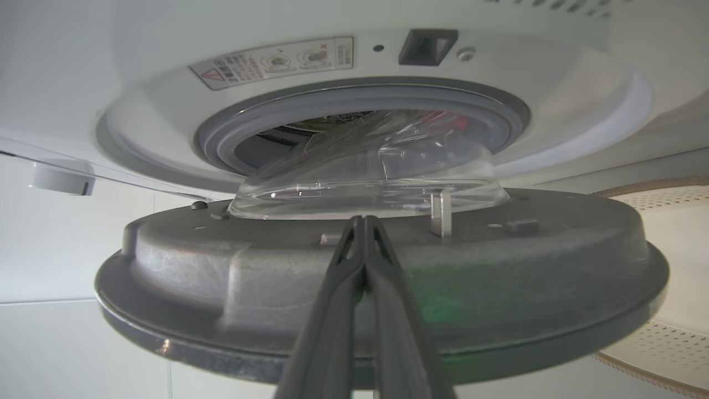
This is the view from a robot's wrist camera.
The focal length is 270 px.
How far does the point at (261, 110) lie from the point of view of this shot?
1: 0.161 m
2: 1.496 m
3: 0.339 m
4: 0.712 m
Answer: 1
How far does the point at (273, 103) lie from the point of view of this shot?
1: 0.099 m
2: 0.039 m
3: 0.062 m
4: 0.156 m
Answer: 4
How far apart, point to point, are the point at (261, 110) and the point at (273, 103)?
Answer: 0.010 m
